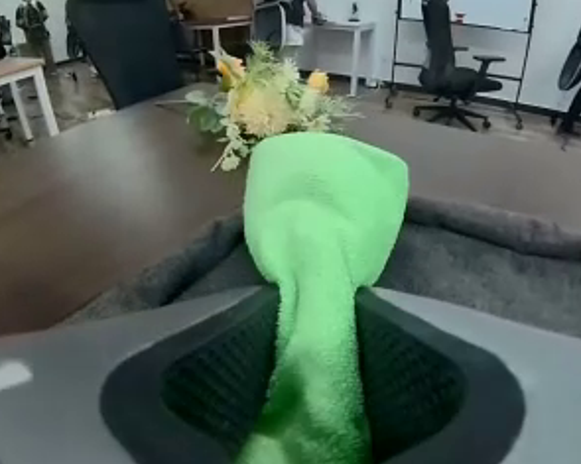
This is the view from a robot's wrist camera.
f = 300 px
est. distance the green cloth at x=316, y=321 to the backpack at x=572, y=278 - 13.5 cm.
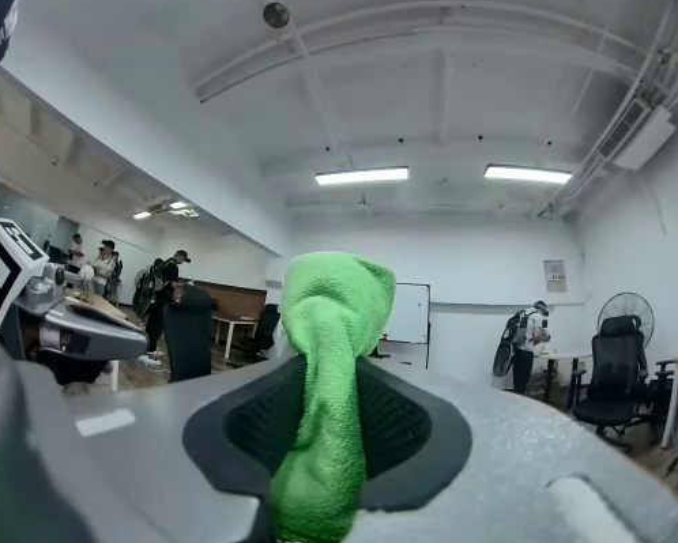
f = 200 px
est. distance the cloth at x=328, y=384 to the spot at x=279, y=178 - 364.8 cm.
